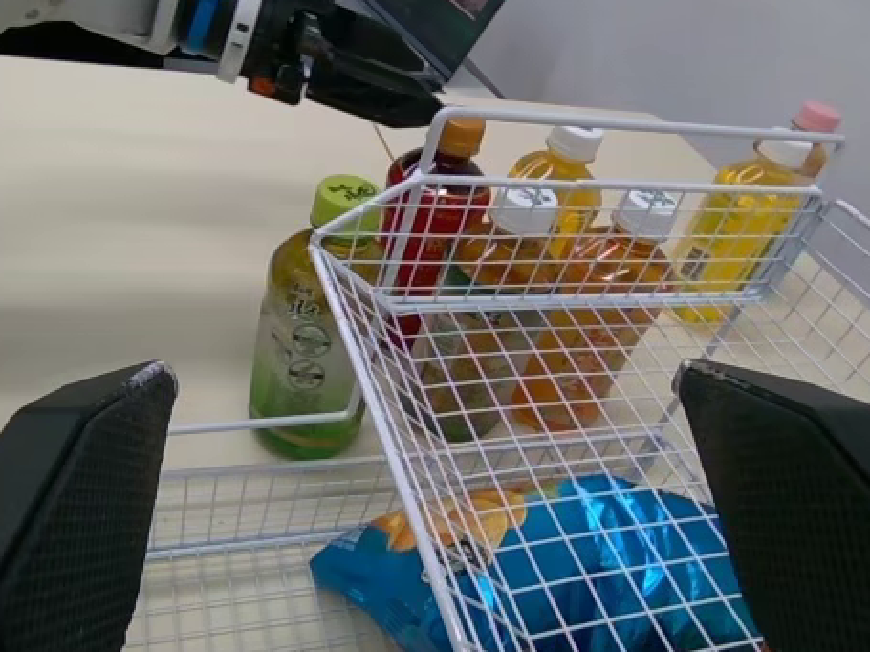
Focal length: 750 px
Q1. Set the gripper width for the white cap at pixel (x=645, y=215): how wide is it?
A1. 2.6 centimetres

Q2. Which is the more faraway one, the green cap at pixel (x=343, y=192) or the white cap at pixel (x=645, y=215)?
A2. the white cap

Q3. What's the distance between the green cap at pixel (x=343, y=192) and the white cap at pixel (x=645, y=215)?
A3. 14.8 centimetres

